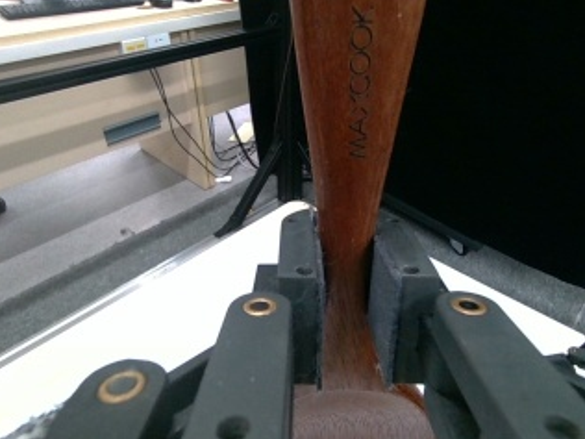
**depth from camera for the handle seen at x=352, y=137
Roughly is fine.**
Estimated at 8 cm.

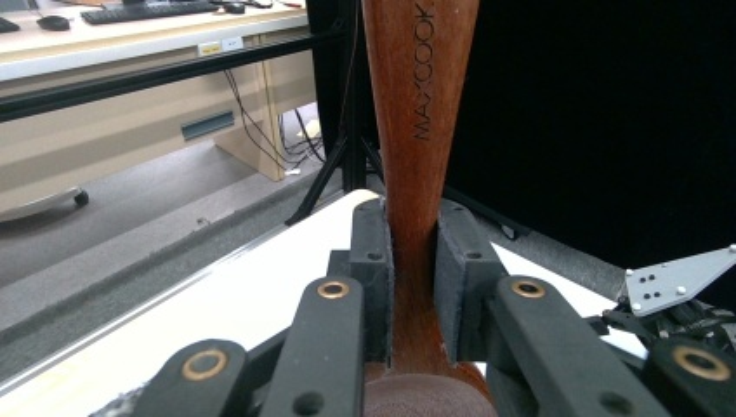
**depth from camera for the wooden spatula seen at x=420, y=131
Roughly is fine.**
Estimated at 8 cm.

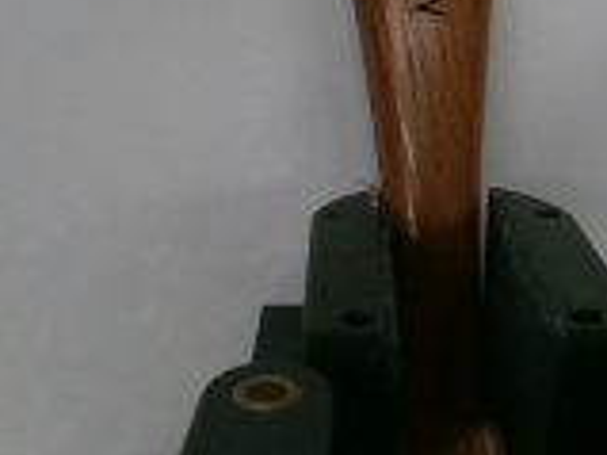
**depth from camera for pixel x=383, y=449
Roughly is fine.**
Estimated at 8 cm.

